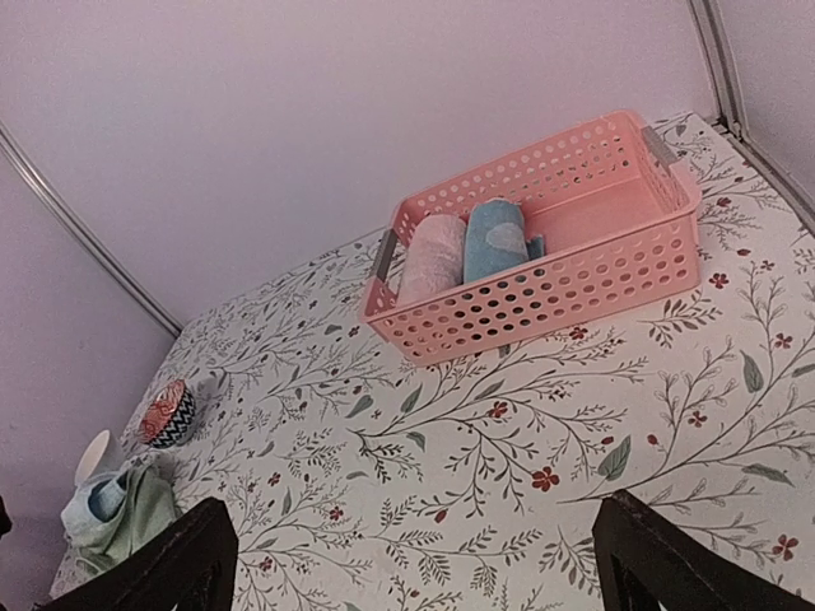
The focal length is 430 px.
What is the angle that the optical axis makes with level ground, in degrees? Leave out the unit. 32
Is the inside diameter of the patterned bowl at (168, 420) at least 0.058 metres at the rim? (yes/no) Yes.
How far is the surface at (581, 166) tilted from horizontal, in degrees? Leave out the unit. 82
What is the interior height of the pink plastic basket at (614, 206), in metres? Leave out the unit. 0.081
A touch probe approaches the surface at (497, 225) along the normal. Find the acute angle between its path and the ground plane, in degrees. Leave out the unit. 80
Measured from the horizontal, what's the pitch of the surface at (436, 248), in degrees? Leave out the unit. 22
